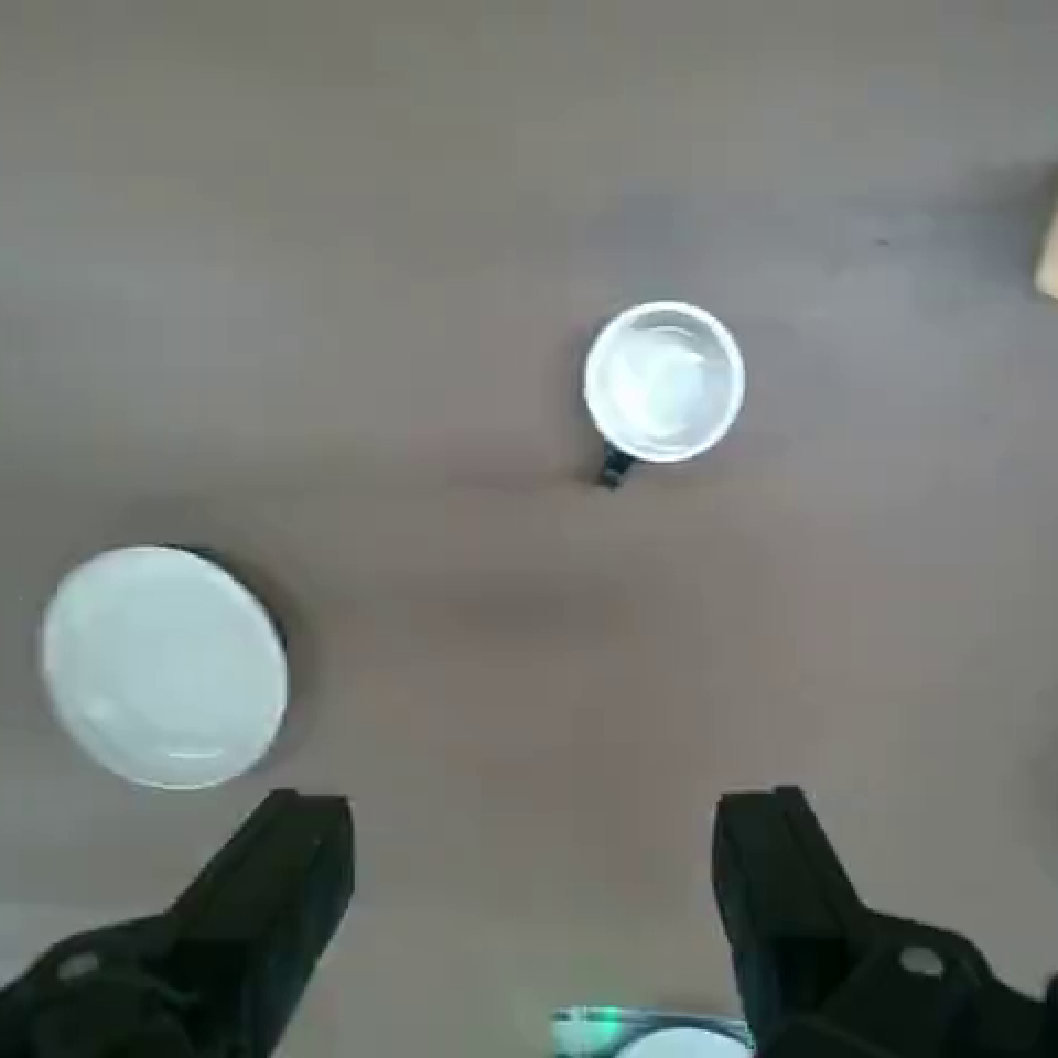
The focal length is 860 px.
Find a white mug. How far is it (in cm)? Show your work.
Pixel: (666, 382)
Endpoints: (584, 405), (743, 365)
Span in pixels = √((743 - 584)² + (405 - 365)²) = 164 px
True span ≈ 10.1 cm
Depth = focal length · true span / span in pixels = 860 · 10.1 / 164 = 53.0 cm
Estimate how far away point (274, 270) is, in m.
0.61
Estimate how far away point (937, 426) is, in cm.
58.2
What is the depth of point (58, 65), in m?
0.60
